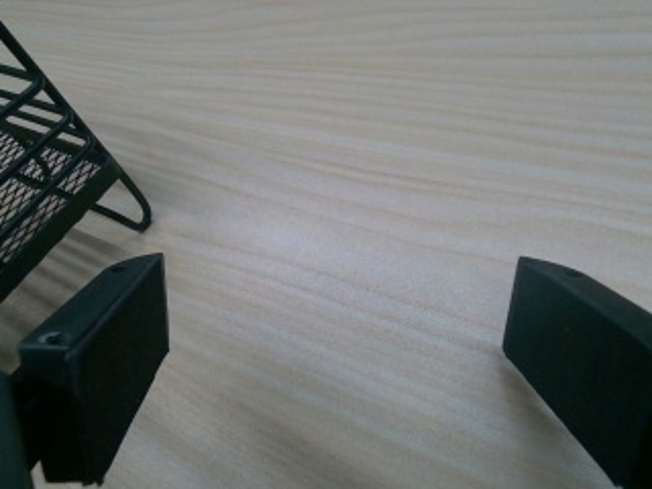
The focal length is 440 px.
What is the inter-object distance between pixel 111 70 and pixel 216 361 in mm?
186

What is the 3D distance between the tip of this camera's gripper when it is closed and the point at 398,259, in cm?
2.7

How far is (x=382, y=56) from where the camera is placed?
189 mm

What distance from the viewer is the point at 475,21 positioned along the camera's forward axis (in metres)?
0.190

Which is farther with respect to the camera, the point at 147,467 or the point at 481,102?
the point at 481,102

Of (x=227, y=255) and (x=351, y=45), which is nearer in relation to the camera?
(x=227, y=255)

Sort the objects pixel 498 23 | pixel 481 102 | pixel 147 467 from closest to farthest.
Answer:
1. pixel 147 467
2. pixel 481 102
3. pixel 498 23

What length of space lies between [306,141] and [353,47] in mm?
60

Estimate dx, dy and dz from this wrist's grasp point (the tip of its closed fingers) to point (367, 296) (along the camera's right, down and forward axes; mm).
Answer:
(11, 8, 13)

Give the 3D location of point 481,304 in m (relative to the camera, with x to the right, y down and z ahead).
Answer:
(0.040, 0.016, 0.118)

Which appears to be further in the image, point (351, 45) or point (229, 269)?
point (351, 45)

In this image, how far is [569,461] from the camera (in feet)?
0.313

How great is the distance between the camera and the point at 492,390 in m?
0.106

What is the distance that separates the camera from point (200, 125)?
18.5cm

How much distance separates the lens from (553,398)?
0.082m

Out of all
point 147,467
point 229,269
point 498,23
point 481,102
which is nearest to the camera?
point 147,467

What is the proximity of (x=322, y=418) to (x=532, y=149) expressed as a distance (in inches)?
4.11

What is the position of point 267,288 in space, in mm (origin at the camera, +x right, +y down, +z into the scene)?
(-18, 13, 132)

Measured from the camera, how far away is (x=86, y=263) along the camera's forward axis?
150 mm

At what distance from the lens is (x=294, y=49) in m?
0.205

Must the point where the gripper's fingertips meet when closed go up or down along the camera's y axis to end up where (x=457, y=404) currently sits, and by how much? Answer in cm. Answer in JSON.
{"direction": "down", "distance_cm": 3.1}

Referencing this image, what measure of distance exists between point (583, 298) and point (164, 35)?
9.73 inches

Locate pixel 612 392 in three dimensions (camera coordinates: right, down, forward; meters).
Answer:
(0.042, 0.022, 0.069)

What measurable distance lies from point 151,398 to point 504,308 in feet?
0.323

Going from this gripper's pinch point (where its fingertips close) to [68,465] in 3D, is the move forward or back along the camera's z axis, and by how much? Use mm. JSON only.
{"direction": "back", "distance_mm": 57}

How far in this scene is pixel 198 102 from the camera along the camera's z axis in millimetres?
195

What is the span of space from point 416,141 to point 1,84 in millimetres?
247
